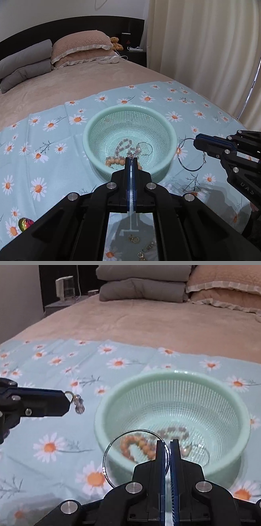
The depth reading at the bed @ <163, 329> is 75.9 centimeters.
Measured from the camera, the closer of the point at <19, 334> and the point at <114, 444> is the point at <114, 444>.
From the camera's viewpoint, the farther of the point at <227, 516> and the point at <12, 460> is the point at <12, 460>.
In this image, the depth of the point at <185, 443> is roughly 31.2 centimeters.
